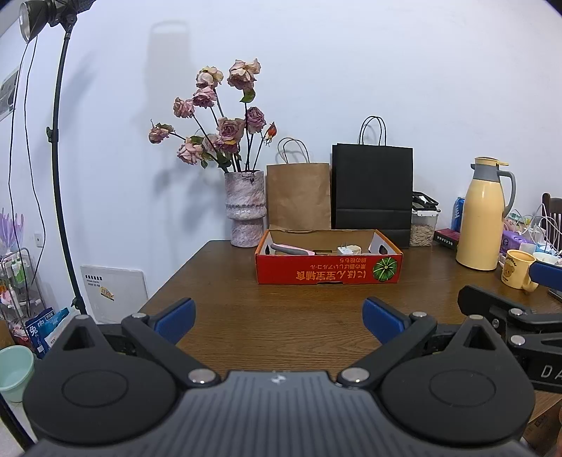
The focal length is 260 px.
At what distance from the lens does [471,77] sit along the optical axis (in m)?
0.698

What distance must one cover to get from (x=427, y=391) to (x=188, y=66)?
105.5 centimetres

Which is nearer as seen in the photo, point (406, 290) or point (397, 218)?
point (406, 290)

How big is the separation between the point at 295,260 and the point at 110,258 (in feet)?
3.068

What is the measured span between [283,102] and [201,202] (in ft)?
1.502

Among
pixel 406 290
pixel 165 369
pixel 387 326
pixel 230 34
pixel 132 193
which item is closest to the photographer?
pixel 165 369

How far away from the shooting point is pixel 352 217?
78.0cm

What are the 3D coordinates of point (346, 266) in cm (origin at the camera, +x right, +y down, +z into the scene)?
(14.3, 6.9, 54.8)

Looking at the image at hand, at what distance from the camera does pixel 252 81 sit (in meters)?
0.543

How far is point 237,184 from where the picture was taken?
76.6 centimetres

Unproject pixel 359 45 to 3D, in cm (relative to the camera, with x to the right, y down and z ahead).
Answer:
(28.3, -66.9, 72.3)

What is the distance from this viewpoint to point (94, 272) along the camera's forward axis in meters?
1.036

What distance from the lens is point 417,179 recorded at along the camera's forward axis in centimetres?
84.1

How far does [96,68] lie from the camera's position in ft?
2.569

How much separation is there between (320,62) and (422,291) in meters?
0.778

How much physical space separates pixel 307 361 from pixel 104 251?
108.5 centimetres

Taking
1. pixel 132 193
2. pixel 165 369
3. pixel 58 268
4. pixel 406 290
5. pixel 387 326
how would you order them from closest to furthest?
pixel 165 369
pixel 387 326
pixel 406 290
pixel 132 193
pixel 58 268

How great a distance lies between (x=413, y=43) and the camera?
2.276 ft

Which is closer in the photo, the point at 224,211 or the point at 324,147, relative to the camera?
the point at 324,147

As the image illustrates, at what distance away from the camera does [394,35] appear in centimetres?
69.3

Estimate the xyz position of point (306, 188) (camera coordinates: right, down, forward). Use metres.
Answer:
(0.085, -0.145, 0.817)

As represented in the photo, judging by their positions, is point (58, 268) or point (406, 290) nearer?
point (406, 290)

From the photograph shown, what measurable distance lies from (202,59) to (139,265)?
0.870 metres
